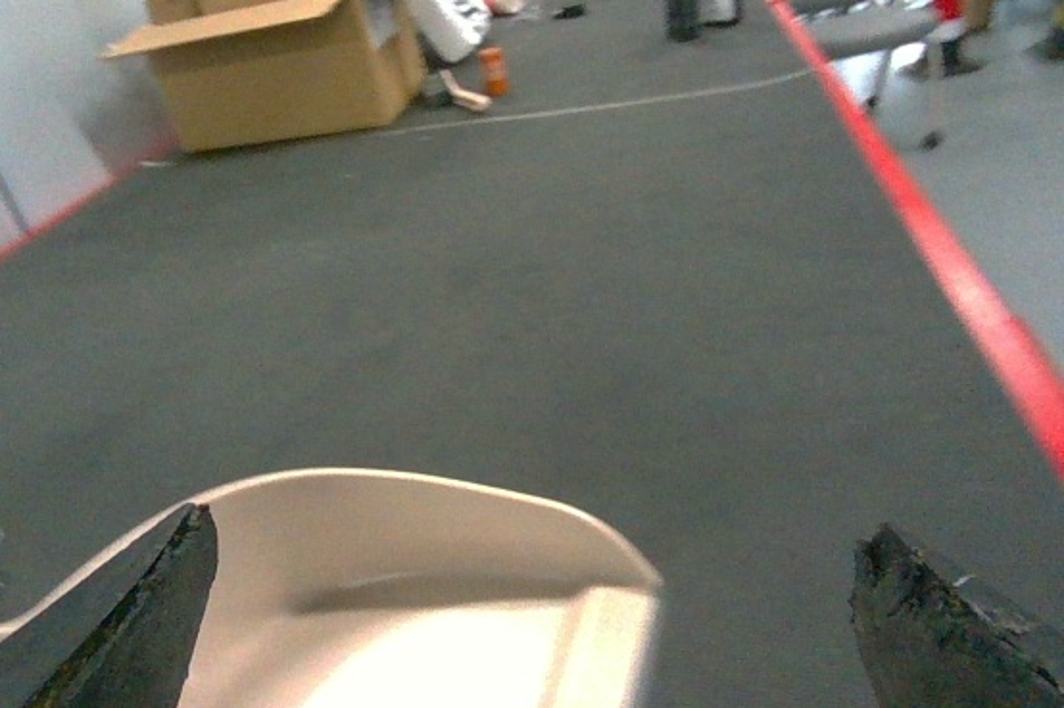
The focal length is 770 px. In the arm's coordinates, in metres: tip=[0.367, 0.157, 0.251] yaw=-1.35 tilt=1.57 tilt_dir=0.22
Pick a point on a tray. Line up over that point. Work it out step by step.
Tray: pixel (410, 634)
Where the gripper would land: below the picture
Gap right in the picture ≈ -0.060 m
Gap up in the picture ≈ 0.102 m
Picture right, in the arm's axes = (cos(yaw), sin(yaw)) = (cos(-1.35), sin(-1.35)) = (0.219, -0.976)
Picture up, in the arm's axes = (-sin(yaw), cos(yaw)) = (0.976, 0.219)
Move = gap right × picture right + gap up × picture up = -0.060 × (0.219, -0.976) + 0.102 × (0.976, 0.219) = (0.086, 0.081) m
Target = tip + move = (0.367, 0.157) + (0.086, 0.081) = (0.453, 0.238) m
Length of the move = √(0.086² + 0.081²) = 0.118 m
Lined up already (within 0.02 m)? 0.118 ≥ 0.02, so no
